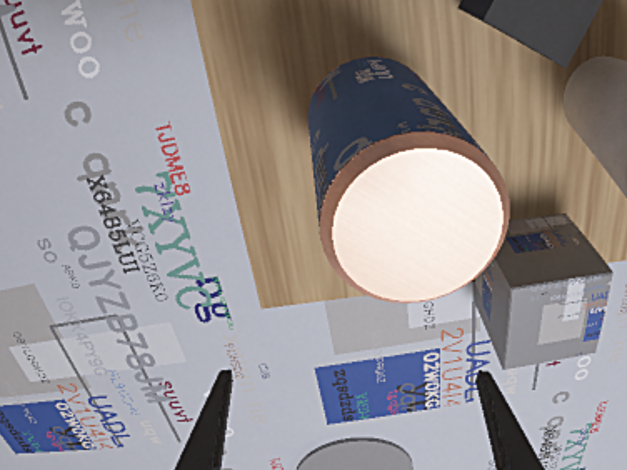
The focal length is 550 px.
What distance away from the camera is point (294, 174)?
301 mm

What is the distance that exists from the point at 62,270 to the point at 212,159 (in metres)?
0.126

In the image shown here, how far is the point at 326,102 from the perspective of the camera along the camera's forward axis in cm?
23.8

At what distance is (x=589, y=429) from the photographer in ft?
1.418

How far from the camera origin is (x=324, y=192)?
0.181 metres

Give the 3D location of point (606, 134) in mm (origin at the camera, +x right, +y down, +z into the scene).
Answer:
(134, -49, 228)

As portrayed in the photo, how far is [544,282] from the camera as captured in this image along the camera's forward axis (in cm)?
26.5

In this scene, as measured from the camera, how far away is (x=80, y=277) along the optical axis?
330 millimetres

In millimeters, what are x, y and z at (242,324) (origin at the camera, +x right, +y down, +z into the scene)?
(-46, 58, 354)

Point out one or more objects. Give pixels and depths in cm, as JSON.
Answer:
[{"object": "box", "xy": [542, 292], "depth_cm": 26.7}, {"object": "can", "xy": [401, 185], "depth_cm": 17.2}]

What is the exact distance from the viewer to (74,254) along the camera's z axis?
1.054 ft

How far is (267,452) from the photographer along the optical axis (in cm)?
42.3
